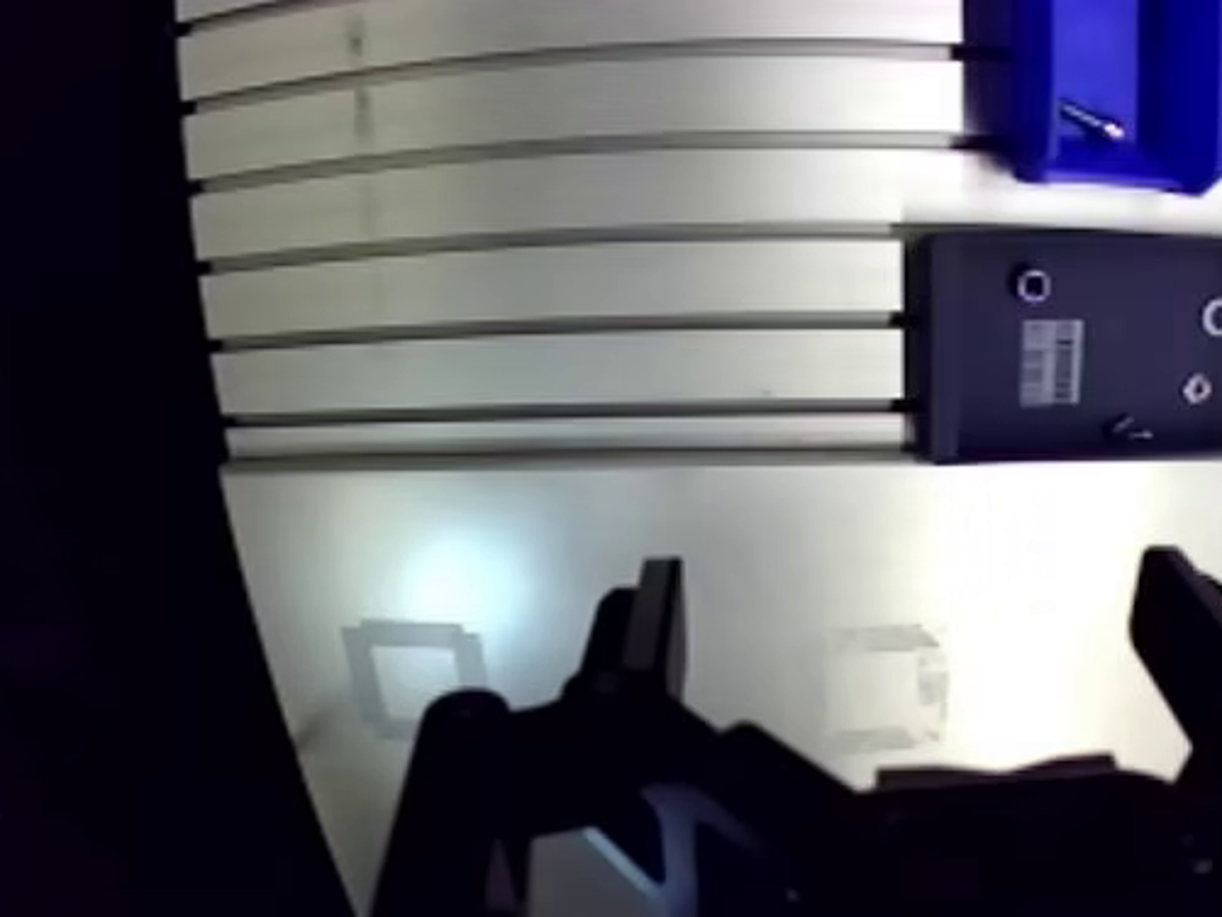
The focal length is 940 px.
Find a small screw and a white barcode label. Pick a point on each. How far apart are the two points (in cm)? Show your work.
Small screw: at (1196, 388), depth ≈ 51.7 cm
White barcode label: at (1052, 335), depth ≈ 50.6 cm
Difference in the image plane ≈ 10.2 cm
Depth difference = 51.7 - 50.6 = 1.1 cm
Straight-line distance = √(difference in the image plane² + depth difference²) = √(10.2² + 1.1²) = 10.3 cm
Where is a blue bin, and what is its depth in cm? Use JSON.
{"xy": [1132, 59], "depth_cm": 45.3}
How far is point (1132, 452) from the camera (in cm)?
51.6
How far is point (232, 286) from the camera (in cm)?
49.9
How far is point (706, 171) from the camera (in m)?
0.481
